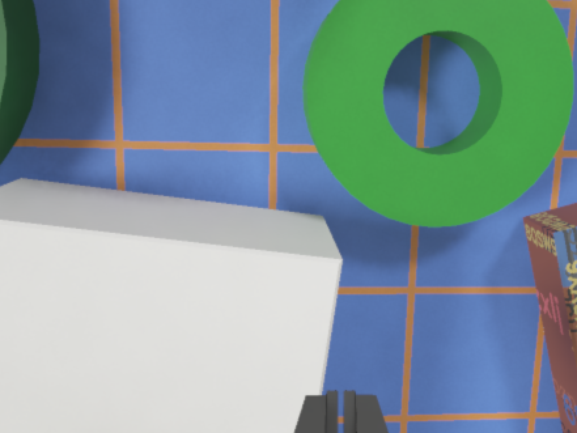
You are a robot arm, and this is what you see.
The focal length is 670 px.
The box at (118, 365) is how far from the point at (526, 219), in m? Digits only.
0.123
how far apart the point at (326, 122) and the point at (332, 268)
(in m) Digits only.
0.044
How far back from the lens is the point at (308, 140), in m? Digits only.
0.193
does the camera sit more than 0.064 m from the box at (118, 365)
yes
